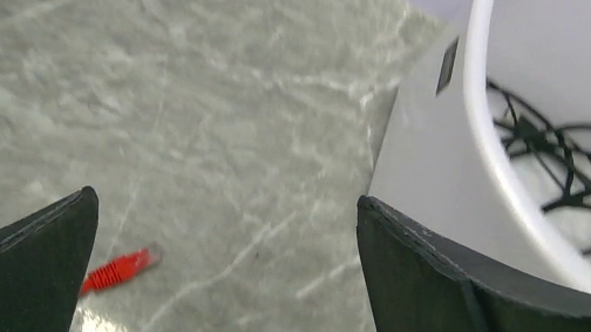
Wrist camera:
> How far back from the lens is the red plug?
26 cm
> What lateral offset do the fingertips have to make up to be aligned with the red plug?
left 6 cm
